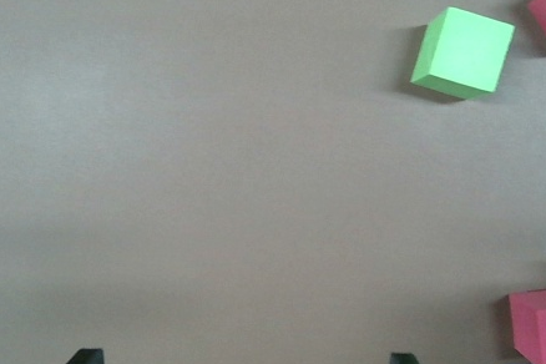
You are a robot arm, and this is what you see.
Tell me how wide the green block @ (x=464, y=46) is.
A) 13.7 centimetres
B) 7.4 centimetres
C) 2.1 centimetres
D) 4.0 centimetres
B)

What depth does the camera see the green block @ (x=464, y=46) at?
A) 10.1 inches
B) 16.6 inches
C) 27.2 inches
B)

